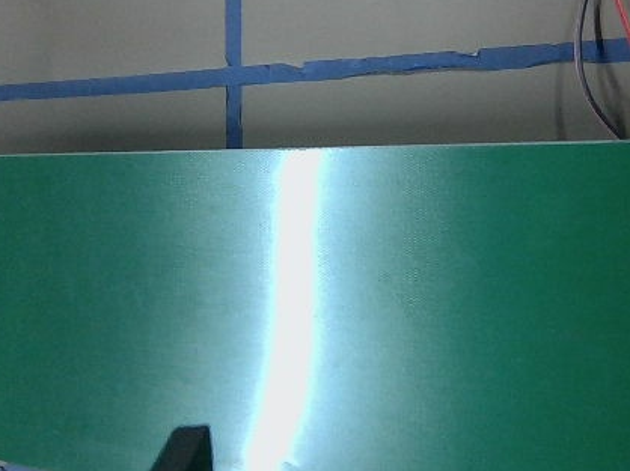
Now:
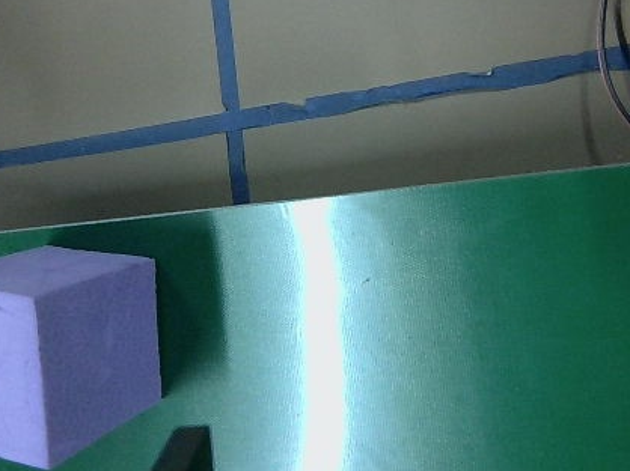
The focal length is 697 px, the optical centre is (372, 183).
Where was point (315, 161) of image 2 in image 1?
[306, 121]
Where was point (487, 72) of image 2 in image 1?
[473, 53]
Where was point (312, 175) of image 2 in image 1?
[302, 134]
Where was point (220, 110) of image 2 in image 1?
[223, 65]
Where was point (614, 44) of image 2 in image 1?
[590, 38]
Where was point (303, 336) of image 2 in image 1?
[277, 273]
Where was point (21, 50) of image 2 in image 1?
out of view
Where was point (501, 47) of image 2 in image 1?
[488, 31]
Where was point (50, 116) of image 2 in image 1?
[61, 56]
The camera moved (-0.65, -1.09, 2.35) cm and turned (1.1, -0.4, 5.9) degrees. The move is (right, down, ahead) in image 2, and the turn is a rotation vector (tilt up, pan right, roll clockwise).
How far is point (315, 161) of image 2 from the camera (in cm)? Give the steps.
Same point in image 1: (306, 121)
Lens distortion: small
With the camera's turn undone = (306, 121) rotated by (-1.1, 0.4, -5.9) degrees = (306, 141)
Parallax in y = 141 - 161 = -20 px
Pixels from centre = 141 - 183 = -42 px
Depth = (focal length * move down - pixels from centre * move ahead) / parallax = (697 * (-1.09) - (-42) * 2.35) / (-20) = (-759.73 - (-98.7)) / (-20) = -661.03 / (-20) = 33.1 cm
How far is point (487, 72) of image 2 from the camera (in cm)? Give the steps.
Same point in image 1: (473, 53)
Lens distortion: small
With the camera's turn undone = (473, 53) rotated by (-1.1, 0.4, -5.9) degrees = (464, 57)
Parallax in x = 464 - 487 = -23 px
Pixels from centre = 464 - 372 = 92 px
Depth = (focal length * move right - pixels from centre * move ahead) / parallax = (697 * (-0.65) - 92 * 2.35) / (-23) = (-453.05 - 216.2) / (-23) = -669.25 / (-23) = 29.1 cm
